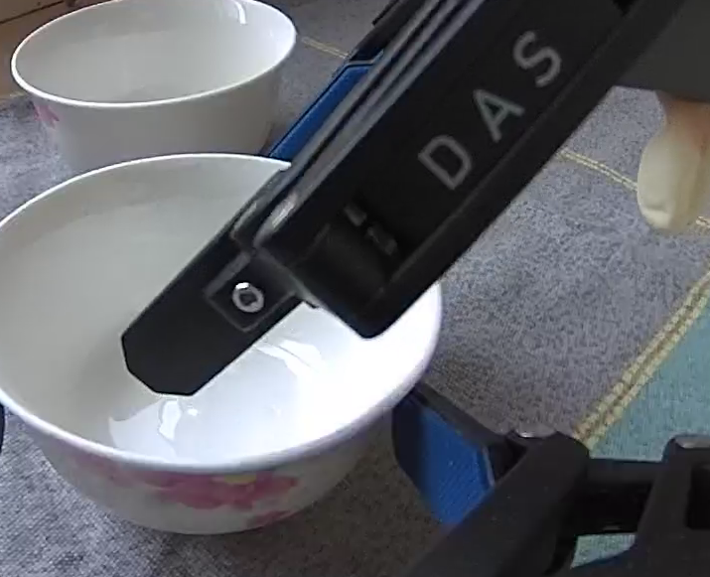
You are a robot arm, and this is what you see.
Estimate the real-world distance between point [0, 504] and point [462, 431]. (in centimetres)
Best guess: 12.0 centimetres.
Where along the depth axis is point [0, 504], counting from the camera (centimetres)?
Somewhere near 16.8 centimetres.
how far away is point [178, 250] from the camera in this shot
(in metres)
0.191 metres, roughly.
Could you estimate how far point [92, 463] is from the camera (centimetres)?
Somewhere near 11.7 centimetres.
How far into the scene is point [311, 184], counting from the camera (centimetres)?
The camera is 9.0 centimetres from point [311, 184].
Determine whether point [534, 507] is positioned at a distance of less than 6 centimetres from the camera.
No.
